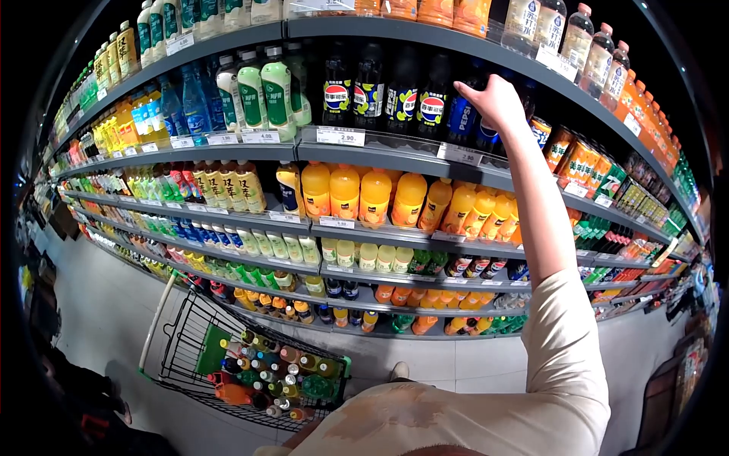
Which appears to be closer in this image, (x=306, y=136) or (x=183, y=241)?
(x=306, y=136)

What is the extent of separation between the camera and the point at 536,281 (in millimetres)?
320

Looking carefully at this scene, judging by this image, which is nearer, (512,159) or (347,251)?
(512,159)

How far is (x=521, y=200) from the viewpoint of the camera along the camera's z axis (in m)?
0.318

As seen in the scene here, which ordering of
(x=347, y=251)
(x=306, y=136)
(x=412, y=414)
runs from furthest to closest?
(x=347, y=251)
(x=306, y=136)
(x=412, y=414)

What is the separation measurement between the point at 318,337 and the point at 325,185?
4.132 ft

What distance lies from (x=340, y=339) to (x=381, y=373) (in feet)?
1.199

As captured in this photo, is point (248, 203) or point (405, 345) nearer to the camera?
point (248, 203)

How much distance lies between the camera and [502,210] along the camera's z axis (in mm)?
598

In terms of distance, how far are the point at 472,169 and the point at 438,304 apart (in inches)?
32.63

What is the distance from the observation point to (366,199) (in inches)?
24.20

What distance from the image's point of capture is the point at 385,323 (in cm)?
147.4

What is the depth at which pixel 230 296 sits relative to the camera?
1.334 meters

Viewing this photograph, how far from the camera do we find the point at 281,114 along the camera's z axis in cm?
41.9

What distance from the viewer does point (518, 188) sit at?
0.320 metres

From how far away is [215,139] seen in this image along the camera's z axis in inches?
17.65

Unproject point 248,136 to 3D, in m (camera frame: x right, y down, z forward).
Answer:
(-0.285, -0.212, 0.447)

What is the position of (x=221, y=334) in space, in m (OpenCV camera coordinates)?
(-0.727, 0.503, 0.858)

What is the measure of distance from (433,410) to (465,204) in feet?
1.630

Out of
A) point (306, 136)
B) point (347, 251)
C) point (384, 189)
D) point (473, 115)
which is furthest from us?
point (347, 251)

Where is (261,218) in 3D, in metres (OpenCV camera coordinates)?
(-0.361, -0.034, 0.694)

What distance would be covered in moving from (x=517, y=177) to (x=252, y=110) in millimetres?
536

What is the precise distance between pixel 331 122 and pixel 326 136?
0.117ft
